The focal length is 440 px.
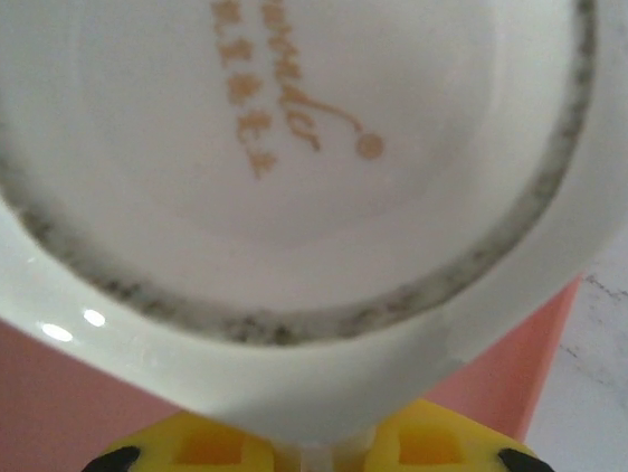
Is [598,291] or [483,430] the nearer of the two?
[483,430]

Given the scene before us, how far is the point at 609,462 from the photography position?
0.465 feet

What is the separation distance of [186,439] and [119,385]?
3.22 inches

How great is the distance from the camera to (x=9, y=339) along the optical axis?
13.6 cm

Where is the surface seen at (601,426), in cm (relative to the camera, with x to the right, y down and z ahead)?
(9.5, 6.3, 14.3)

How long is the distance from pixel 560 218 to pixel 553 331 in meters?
0.091

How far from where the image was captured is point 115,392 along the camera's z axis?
13.5 cm

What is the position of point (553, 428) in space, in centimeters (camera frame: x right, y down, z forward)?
(7.8, 6.3, 14.2)

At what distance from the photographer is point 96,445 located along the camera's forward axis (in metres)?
0.134

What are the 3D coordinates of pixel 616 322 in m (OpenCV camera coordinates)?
(0.102, 0.029, 0.146)

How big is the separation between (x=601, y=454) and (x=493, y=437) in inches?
4.27

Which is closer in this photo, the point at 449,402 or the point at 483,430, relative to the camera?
the point at 483,430

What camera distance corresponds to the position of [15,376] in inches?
5.31

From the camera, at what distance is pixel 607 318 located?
0.146 m

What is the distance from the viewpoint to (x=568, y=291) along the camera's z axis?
0.134 meters

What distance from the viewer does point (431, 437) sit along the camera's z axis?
0.222 ft

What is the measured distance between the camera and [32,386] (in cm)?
13.5

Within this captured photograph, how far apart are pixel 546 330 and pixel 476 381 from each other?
0.027 m

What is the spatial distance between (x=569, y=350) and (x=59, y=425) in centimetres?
16.4

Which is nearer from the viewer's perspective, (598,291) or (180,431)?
(180,431)

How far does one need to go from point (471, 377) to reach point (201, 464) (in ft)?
0.334
